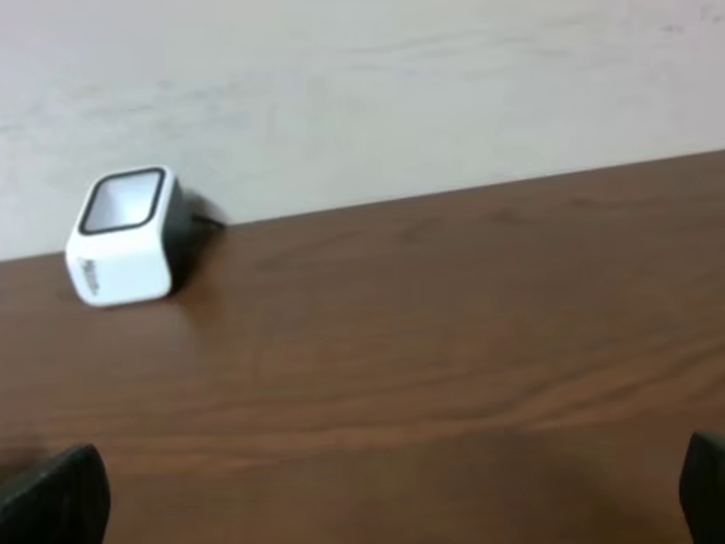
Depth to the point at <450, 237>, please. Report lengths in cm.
About 50.6cm from the camera.

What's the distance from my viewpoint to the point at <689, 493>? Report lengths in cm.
Maybe 8.8cm.

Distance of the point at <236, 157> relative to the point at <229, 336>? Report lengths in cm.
Somewhere around 22.3cm.

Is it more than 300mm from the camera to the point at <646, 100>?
yes

